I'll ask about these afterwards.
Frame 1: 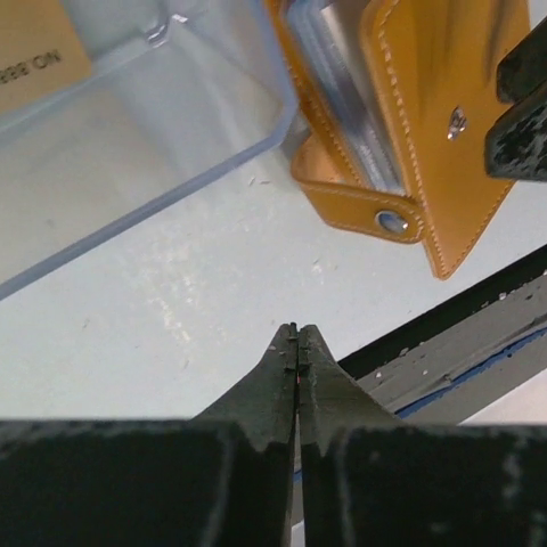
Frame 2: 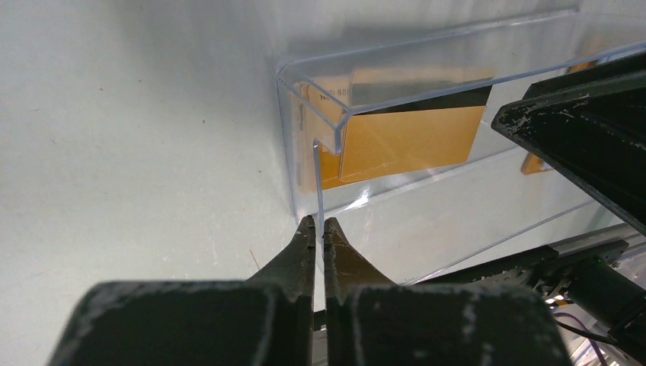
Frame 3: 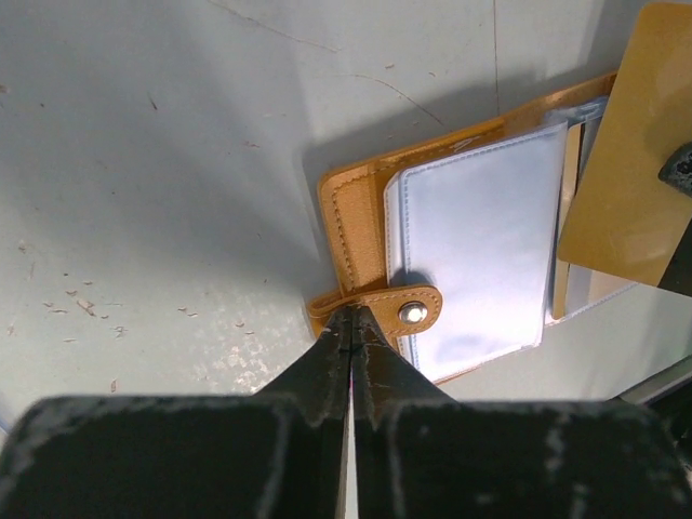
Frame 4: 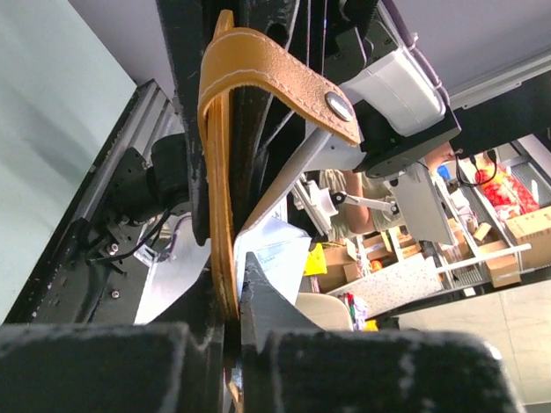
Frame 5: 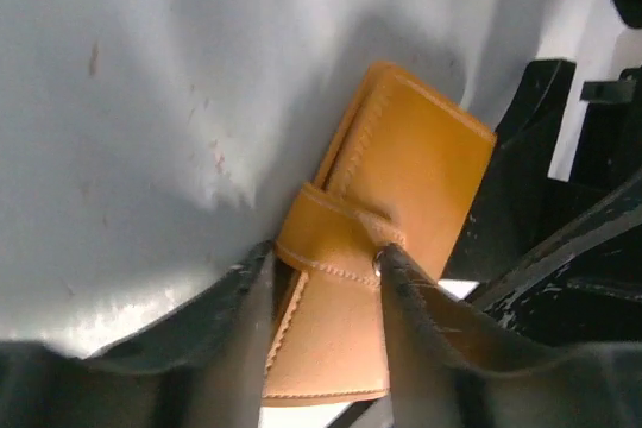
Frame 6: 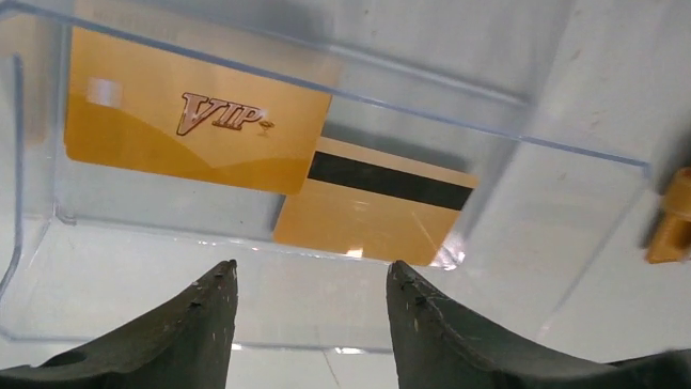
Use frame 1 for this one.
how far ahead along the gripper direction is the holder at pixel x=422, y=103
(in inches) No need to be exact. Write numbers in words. One inch
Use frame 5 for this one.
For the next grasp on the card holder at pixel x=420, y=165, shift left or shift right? Right
